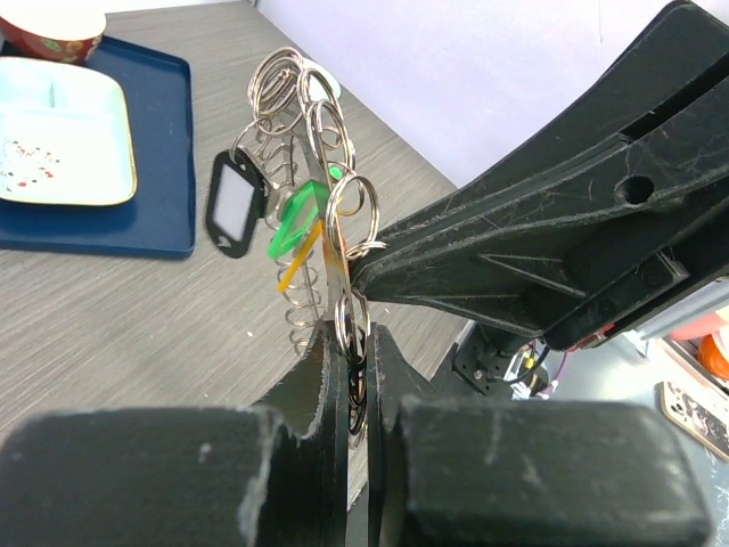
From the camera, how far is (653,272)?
0.455ft

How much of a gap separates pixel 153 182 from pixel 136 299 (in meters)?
0.156

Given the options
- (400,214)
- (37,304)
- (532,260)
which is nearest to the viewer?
(532,260)

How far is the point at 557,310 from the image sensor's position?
0.522 feet

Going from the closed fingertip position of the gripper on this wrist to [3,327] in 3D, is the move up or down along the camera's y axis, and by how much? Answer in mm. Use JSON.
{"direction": "down", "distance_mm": 25}

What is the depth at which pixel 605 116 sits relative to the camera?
0.425ft

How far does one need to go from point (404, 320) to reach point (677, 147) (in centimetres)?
47.6

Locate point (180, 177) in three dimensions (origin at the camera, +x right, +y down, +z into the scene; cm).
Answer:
(-22.5, -12.0, 54.2)

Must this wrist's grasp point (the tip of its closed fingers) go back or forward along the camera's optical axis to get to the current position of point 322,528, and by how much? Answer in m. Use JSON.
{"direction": "back", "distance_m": 0.080}

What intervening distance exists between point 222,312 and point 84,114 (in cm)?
28.7

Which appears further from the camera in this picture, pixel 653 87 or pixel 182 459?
pixel 653 87

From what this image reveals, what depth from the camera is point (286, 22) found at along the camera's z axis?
88.3cm

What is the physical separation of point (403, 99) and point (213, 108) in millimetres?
359

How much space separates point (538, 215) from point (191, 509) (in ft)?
0.391

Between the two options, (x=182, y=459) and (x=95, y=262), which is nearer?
(x=182, y=459)

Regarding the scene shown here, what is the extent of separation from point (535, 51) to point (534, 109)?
8.7cm

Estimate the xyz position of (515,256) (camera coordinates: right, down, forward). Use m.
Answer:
(0.049, -0.006, 0.144)

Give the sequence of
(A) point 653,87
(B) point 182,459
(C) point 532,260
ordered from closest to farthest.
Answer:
(B) point 182,459 → (A) point 653,87 → (C) point 532,260

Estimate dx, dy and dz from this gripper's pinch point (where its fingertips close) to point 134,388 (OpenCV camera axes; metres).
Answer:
(-0.200, 0.081, 0.243)

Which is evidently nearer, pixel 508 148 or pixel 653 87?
pixel 653 87

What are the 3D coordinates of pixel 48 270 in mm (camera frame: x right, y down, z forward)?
(-296, -5, 413)

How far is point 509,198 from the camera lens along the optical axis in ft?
0.426

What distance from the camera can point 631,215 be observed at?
0.451ft

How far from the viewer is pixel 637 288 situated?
0.142 m

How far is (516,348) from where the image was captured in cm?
61.9

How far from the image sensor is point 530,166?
0.134 m

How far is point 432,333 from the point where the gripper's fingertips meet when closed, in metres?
0.456
